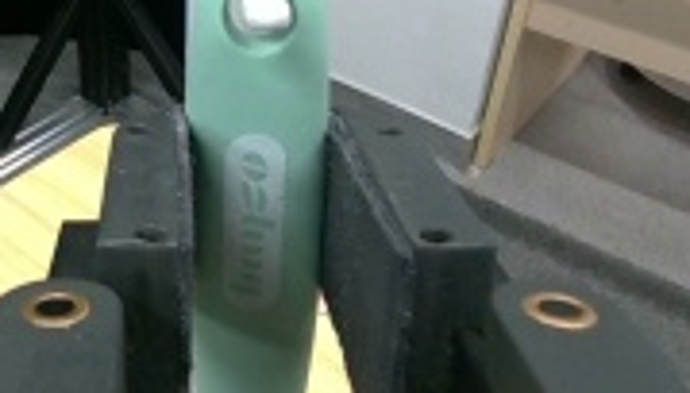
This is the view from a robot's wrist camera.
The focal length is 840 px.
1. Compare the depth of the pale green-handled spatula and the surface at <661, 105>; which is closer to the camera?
That's the pale green-handled spatula.
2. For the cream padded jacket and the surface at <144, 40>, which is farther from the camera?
I don't see any cream padded jacket in this image.
